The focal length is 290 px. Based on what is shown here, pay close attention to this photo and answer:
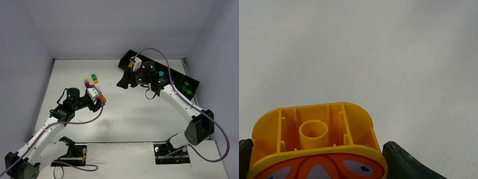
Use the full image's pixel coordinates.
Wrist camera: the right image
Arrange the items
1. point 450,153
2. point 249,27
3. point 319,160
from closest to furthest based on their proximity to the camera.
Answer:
point 319,160 < point 450,153 < point 249,27

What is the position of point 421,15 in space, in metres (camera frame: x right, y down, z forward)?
(0.083, -0.097, 0.406)

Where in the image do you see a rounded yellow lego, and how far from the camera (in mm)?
(315, 155), 112 mm

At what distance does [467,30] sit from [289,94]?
0.243 m

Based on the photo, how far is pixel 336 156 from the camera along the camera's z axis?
0.114 metres

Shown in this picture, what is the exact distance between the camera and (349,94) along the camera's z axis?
0.364 m

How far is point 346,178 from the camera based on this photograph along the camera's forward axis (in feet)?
0.405

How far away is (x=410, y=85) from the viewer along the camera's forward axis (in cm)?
36.7

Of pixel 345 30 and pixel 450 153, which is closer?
pixel 450 153

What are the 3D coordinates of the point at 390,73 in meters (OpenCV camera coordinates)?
(0.039, -0.020, 0.374)

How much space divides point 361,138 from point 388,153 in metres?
0.014

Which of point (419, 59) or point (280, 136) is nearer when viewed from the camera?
point (280, 136)

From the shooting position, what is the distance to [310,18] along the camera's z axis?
40.8cm

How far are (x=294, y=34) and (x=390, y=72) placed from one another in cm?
14.0

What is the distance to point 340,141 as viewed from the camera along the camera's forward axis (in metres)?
0.129

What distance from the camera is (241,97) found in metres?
0.363

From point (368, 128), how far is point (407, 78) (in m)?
0.244

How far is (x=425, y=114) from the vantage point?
35.3 cm
